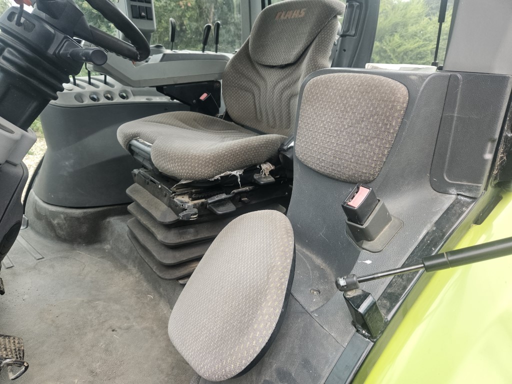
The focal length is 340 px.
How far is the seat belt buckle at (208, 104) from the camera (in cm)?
145.6
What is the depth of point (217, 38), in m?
1.658
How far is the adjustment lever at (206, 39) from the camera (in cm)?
165.0
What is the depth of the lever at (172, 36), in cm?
157.0
